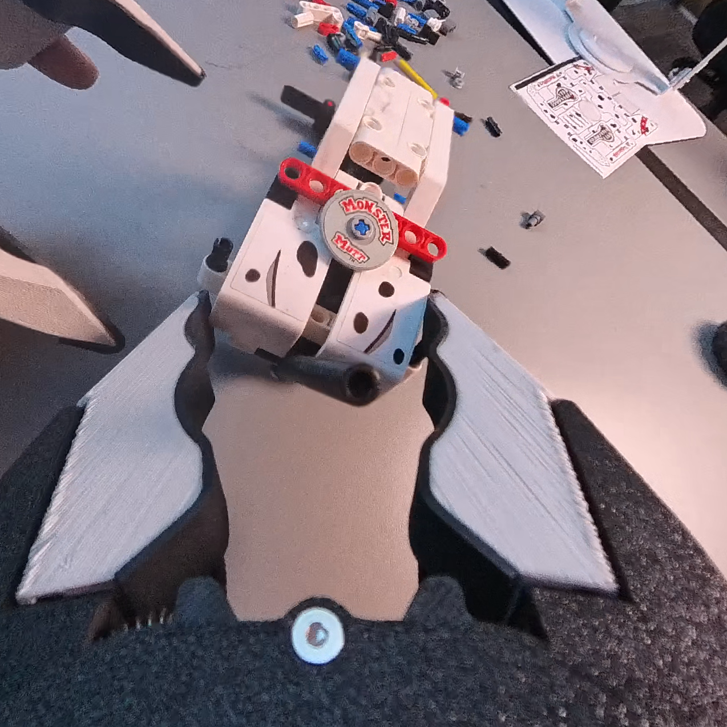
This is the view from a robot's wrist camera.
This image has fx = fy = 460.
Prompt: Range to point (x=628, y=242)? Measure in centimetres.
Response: 35.2 cm

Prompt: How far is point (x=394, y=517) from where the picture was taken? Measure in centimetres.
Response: 19.7 cm

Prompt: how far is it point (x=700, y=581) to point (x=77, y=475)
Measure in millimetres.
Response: 92 mm

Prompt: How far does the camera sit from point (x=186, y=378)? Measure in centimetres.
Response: 9.5 cm

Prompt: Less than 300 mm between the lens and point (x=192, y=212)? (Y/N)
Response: Y

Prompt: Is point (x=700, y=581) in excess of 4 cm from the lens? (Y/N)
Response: Y

